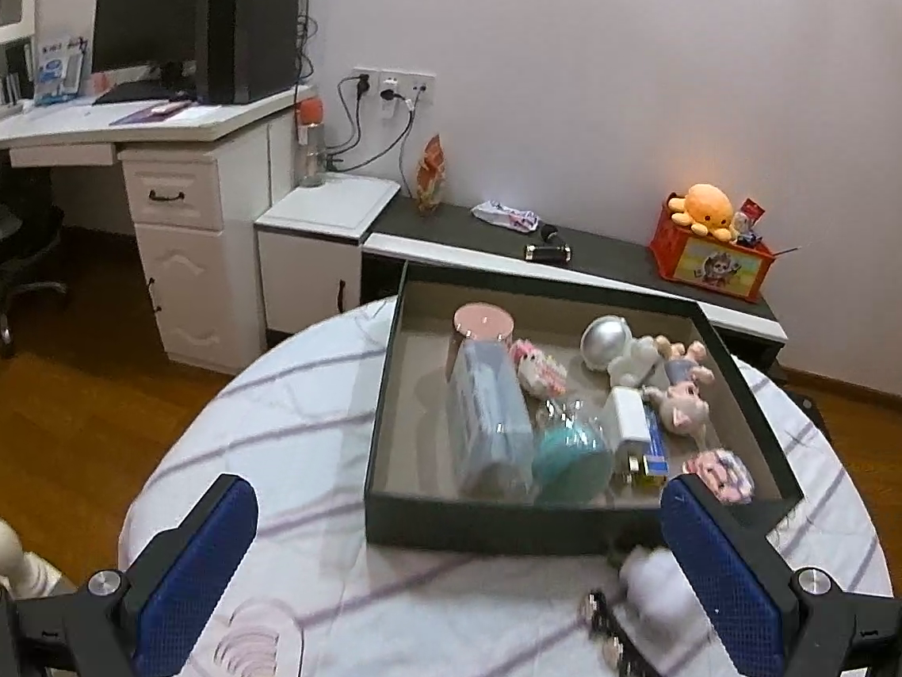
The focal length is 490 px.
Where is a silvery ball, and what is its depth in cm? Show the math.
Location: (609, 335)
Endpoints: (584, 361), (624, 319)
Span in pixels = sqrt((624 - 584)**2 + (361 - 319)**2) = 58 px
True span ~ 4.8 cm
Depth = focal length * true span / span in pixels = 490 * 4.8 / 58 = 40.6 cm
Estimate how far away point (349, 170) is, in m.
1.45
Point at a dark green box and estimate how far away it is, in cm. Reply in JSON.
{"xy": [415, 507], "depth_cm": 23.3}
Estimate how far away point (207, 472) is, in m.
0.28
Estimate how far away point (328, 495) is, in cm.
28.1
